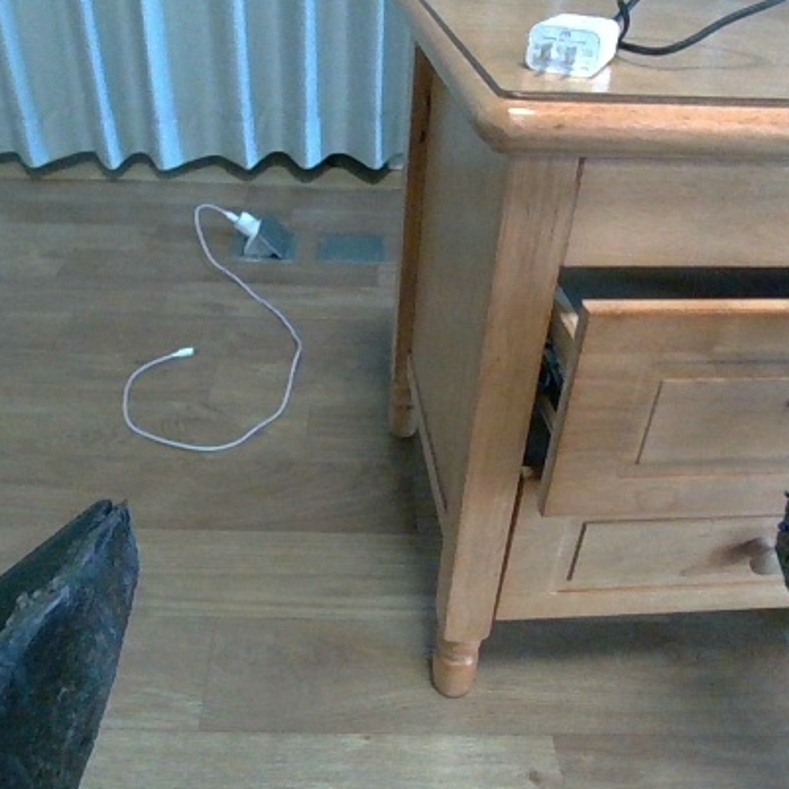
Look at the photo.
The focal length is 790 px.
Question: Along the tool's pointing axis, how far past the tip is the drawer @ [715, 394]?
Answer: 33.3 cm.

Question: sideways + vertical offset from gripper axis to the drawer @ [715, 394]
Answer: 20.6 cm right, then 18.1 cm down.

